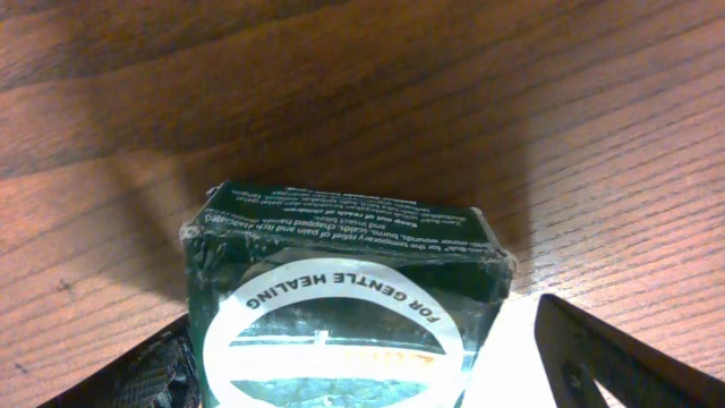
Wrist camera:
Q: depth of the surface at (67,355)
Give it in centimetres. Format: JSON
A: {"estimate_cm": 11.0}
Q: How far off is the surface at (184,87) from the surface at (429,223)? Give it in centimetres. Format: JSON
A: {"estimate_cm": 6.1}
Q: What's the camera's distance to the surface at (87,62)? Give it in centimetres. Format: JSON
A: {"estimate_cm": 7.7}
Q: What depth does the camera see the surface at (207,275) at? Give it in centimetres. Format: JSON
A: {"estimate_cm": 6.8}
